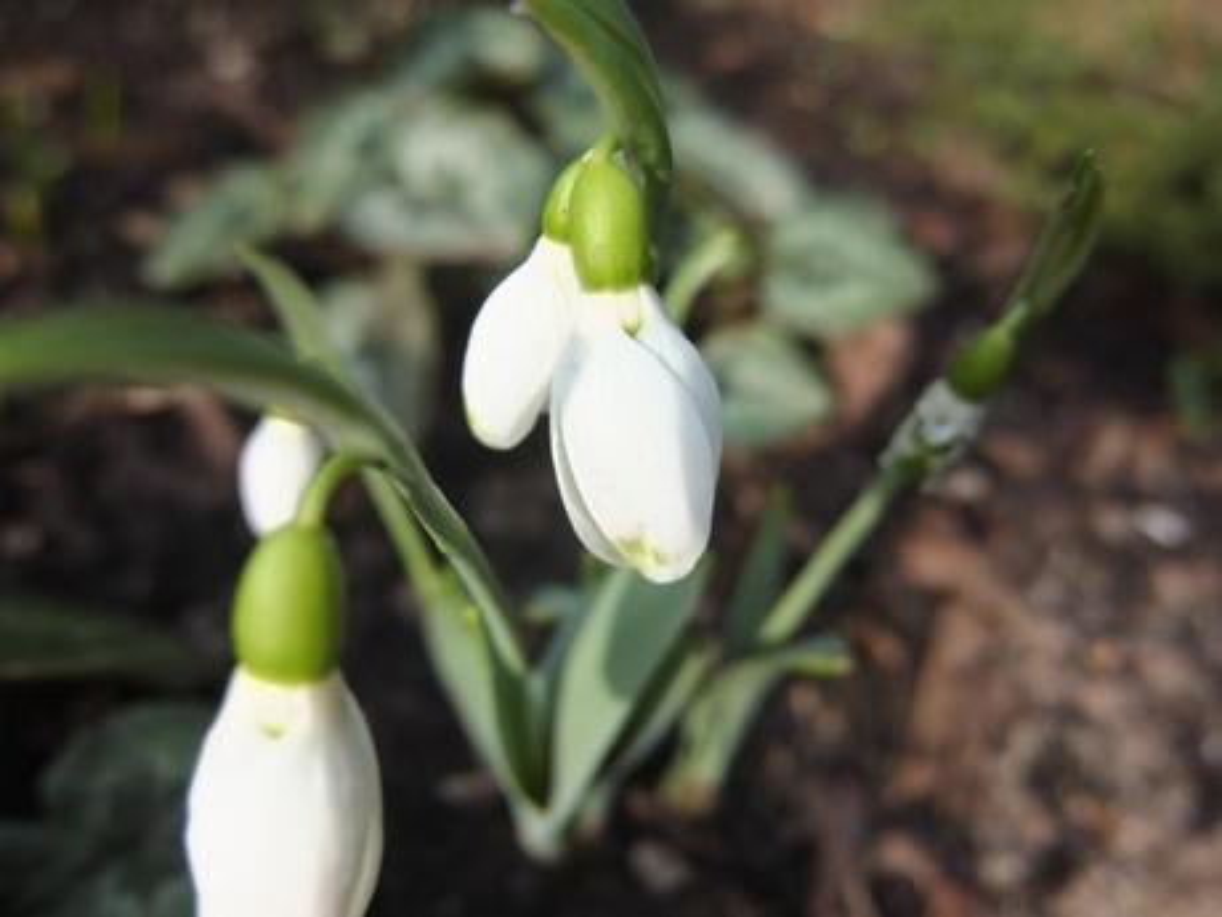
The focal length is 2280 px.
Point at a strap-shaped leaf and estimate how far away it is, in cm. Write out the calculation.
Location: (612, 676)
Edge pixels: (548, 817), (702, 564)
Apparent size = √((702 - 548)² + (817 - 564)²) = 296 px
Physical size ≈ 2.7 cm
Distance from the camera = focal length · physical size / apparent size = 2280 · 2.7 / 296 = 20.8 cm
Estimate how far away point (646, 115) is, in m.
0.170
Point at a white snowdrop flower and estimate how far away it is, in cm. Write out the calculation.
Location: (636, 434)
Edge pixels: (617, 293), (654, 580)
Apparent size = √((654 - 617)² + (580 - 293)²) = 289 px
Physical size ≈ 2.0 cm
Distance from the camera = focal length · physical size / apparent size = 2280 · 2.0 / 289 = 15.8 cm
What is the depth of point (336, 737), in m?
0.155
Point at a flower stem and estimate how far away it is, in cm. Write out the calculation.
Location: (832, 554)
Edge pixels: (763, 644), (901, 469)
Apparent size = √((901 - 763)² + (644 - 469)²) = 223 px
Physical size ≈ 2.1 cm
Distance from the camera = focal length · physical size / apparent size = 2280 · 2.1 / 223 = 21.5 cm
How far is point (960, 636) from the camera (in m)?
0.277
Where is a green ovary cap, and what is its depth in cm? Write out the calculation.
Location: (290, 607)
Edge pixels: (282, 681), (301, 527)
Apparent size = √((301 - 282)² + (681 - 527)²) = 155 px
Physical size ≈ 1.0 cm
Distance from the camera = focal length · physical size / apparent size = 2280 · 1.0 / 155 = 14.7 cm
